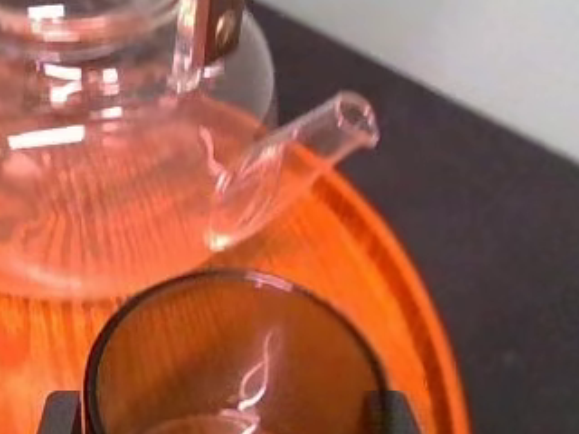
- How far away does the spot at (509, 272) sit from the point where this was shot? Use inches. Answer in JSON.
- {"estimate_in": 11.5}
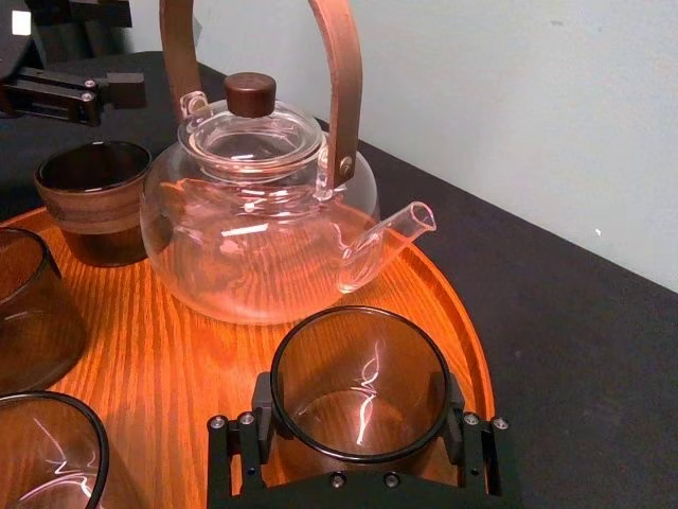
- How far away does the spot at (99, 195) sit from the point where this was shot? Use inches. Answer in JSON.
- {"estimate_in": 9.8}
